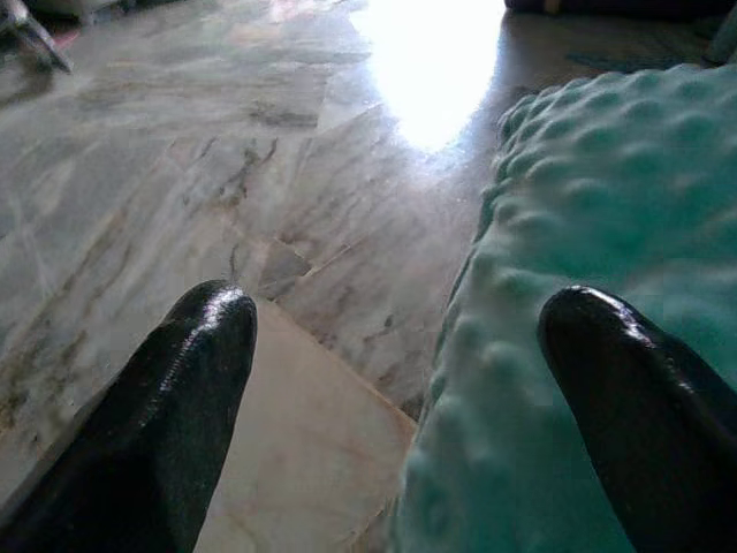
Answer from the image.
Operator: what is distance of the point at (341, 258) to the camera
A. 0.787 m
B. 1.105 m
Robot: A
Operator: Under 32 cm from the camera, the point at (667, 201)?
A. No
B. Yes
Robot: B
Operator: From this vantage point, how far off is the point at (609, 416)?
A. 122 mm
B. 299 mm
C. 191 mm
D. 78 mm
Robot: D
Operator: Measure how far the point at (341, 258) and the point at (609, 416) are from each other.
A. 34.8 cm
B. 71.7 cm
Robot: B
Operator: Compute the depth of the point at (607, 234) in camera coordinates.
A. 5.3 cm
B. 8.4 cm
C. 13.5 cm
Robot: C
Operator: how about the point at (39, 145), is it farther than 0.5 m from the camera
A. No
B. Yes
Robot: B
